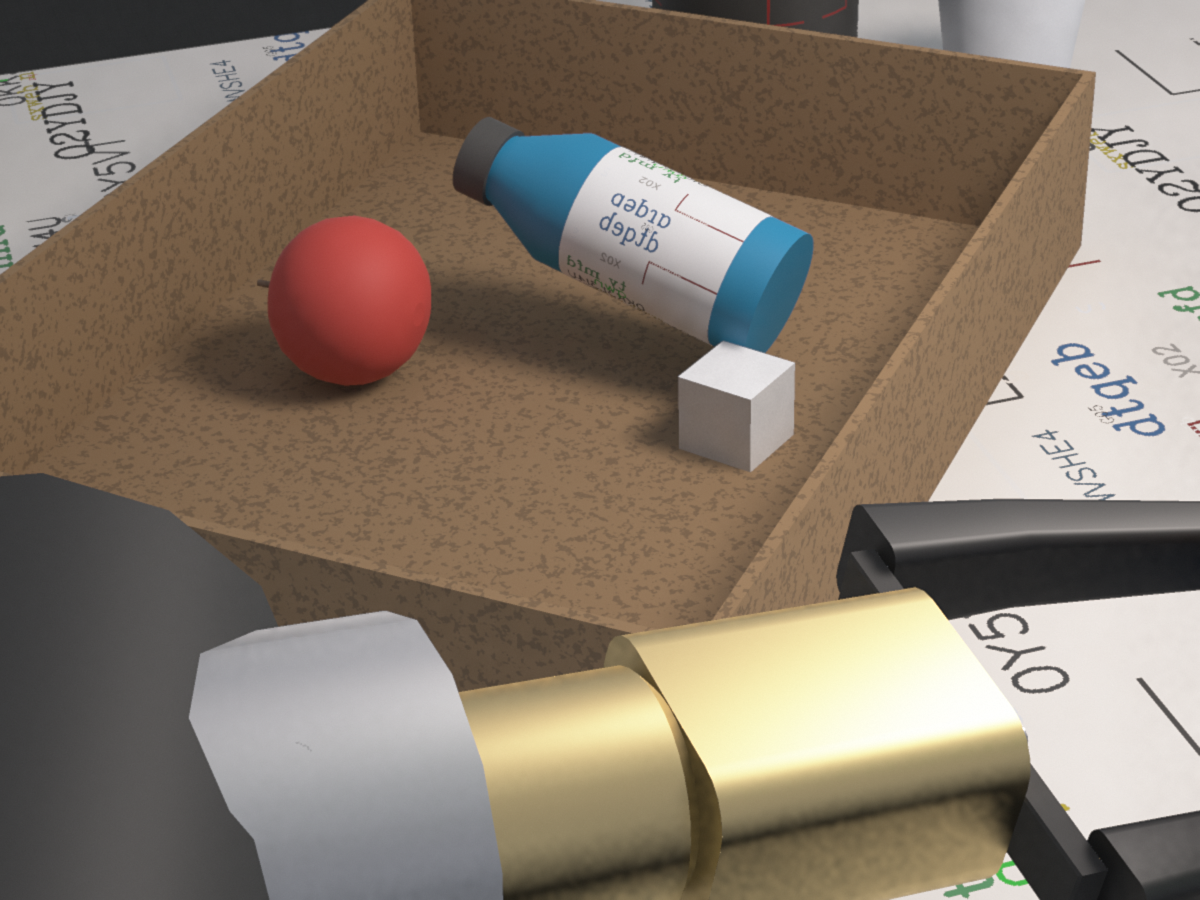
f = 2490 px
what is distance of the bottle seen at column 640, row 232 to the camera
Use inches. Just the number.
34.3

Camera distance of the block seen at column 736, row 406? Use inches. Just the number.
33.2

Need depth of the spot at pixel column 788, row 10 from the camera. Use inches. Just the number.
40.8

If I'm looking through this camera, how far away is the spot at pixel column 996, row 607? Use inches. Just the number.
19.1

How far is the spot at pixel column 31, row 223 from me, looking through this camera? Use inches. Just the number.
40.9

